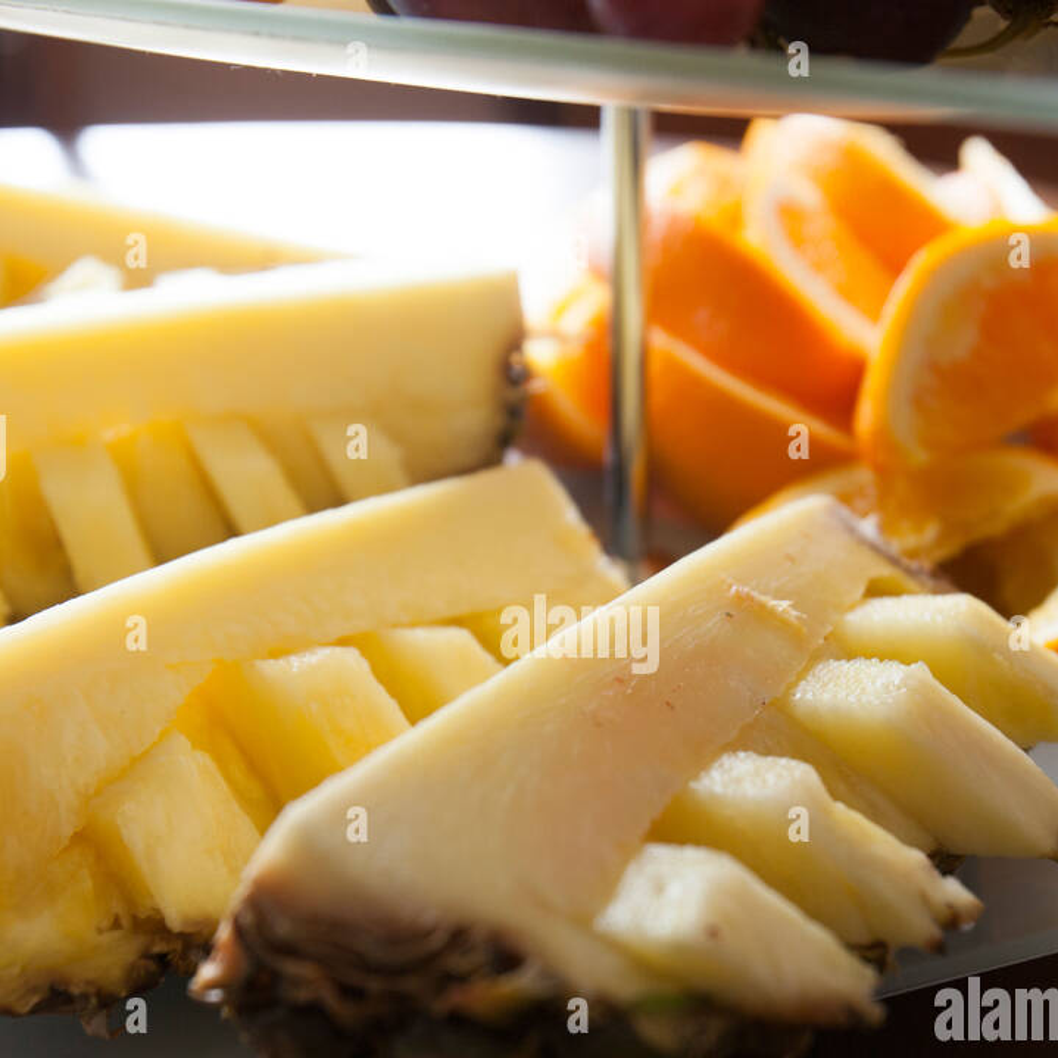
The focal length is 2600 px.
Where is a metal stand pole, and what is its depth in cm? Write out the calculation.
Location: (626, 333)
Opposite edges: (626, 108), (630, 571)
Span in the image = sqrt((630 - 626)**2 + (571 - 108)**2) = 463 px
Physical span ~ 8.6 cm
Distance from the camera = focal length * physical span / span in the image = 2600 * 8.6 / 463 = 48.3 cm
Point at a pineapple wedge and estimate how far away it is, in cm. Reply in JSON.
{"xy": [90, 762], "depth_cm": 37.0}
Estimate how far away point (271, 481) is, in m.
0.451
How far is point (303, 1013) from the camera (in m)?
0.328
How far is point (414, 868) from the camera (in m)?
0.328
